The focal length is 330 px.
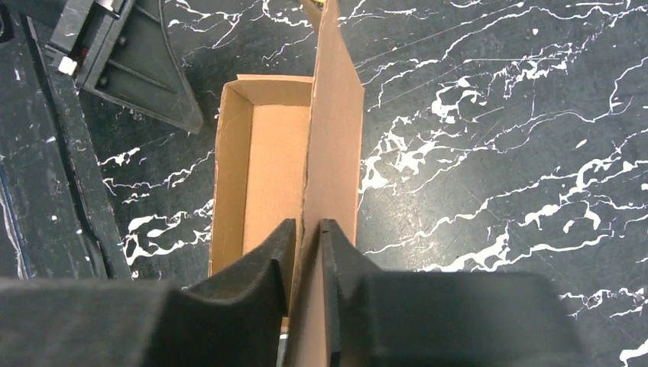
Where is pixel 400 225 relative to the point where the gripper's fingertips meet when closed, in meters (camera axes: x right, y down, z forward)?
(0.072, 0.015, 0.135)

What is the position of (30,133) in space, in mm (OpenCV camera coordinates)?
(-292, -53, 326)

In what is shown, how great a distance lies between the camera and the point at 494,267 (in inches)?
10.81

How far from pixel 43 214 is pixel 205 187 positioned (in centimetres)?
16.9

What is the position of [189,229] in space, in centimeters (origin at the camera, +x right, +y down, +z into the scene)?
(-12.4, 3.9, 30.3)

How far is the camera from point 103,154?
31.5 cm

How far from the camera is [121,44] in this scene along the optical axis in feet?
0.706

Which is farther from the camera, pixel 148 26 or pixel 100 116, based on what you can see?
pixel 100 116

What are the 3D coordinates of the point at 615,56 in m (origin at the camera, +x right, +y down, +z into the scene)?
(0.242, -0.108, 0.273)

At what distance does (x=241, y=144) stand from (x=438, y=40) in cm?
19.2

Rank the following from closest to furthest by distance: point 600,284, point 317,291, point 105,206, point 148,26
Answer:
point 317,291
point 148,26
point 600,284
point 105,206

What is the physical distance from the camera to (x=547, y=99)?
27.6 cm

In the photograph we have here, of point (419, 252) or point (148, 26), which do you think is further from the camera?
point (419, 252)

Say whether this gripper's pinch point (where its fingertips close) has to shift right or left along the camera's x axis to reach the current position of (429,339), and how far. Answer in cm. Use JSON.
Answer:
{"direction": "right", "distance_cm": 1.7}

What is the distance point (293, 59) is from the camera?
300 millimetres

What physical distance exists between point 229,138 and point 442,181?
0.590 feet

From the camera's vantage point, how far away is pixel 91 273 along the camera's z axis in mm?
313

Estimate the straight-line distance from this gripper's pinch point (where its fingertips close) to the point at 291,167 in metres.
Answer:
0.141

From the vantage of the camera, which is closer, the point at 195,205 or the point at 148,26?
the point at 148,26

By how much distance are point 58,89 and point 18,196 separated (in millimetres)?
112

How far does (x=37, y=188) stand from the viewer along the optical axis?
32.2 centimetres

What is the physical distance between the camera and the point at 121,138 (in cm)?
31.3

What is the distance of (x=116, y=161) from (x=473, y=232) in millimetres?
331

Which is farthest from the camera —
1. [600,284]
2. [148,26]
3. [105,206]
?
[105,206]

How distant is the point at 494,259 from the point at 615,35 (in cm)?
21.2

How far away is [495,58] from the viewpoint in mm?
282

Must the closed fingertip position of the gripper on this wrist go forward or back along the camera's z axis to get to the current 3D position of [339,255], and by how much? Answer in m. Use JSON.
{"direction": "back", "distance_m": 0.052}
